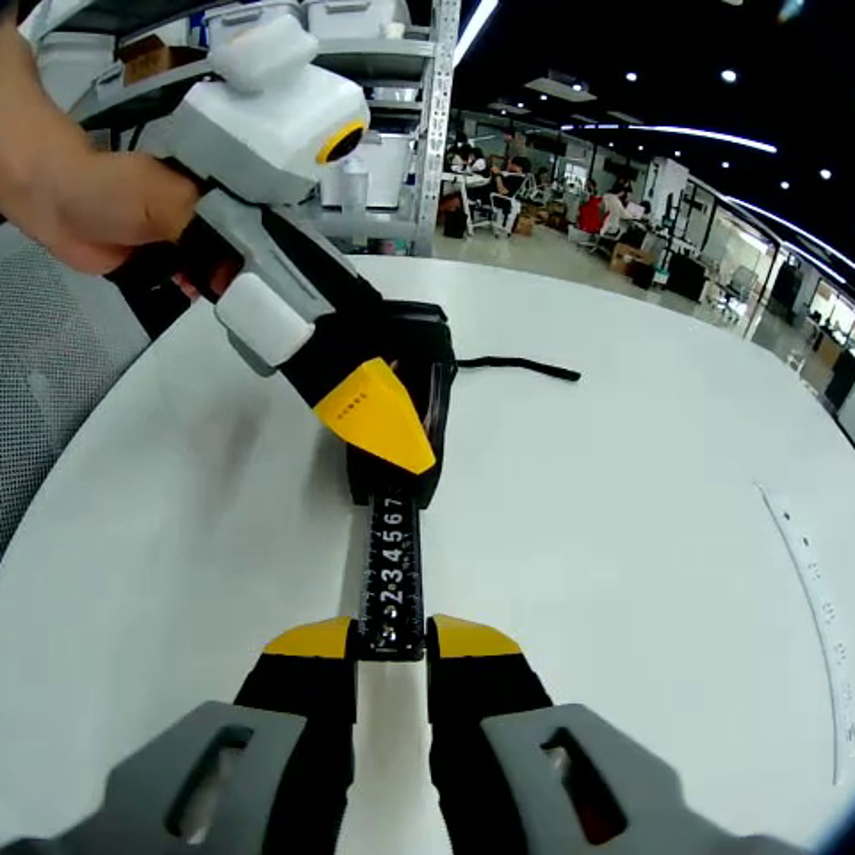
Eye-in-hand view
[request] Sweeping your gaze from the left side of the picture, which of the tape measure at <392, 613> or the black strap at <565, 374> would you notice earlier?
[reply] the tape measure
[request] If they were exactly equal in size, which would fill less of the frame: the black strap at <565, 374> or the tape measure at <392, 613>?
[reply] the black strap
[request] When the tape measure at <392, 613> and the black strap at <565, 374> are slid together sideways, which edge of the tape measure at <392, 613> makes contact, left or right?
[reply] right
